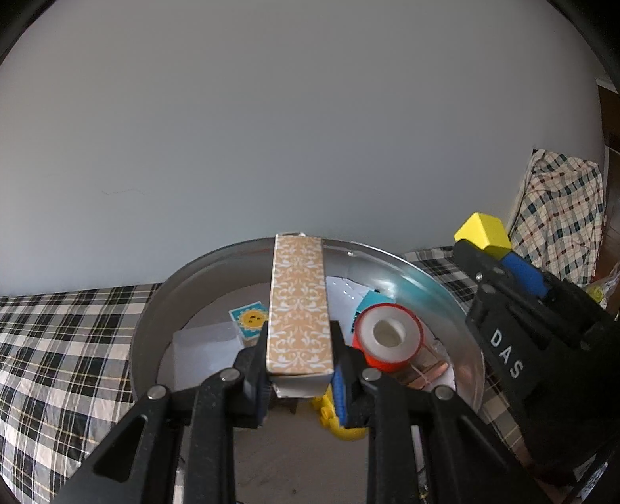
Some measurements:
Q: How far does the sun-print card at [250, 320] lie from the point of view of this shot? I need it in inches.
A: 7.6in
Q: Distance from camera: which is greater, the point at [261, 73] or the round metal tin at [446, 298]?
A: the point at [261, 73]
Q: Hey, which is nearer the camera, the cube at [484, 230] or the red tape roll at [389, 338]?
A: the cube
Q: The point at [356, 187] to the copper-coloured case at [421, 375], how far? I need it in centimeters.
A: 24.5cm
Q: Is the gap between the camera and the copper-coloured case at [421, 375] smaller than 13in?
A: yes
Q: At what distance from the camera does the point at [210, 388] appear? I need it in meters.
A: 0.067m
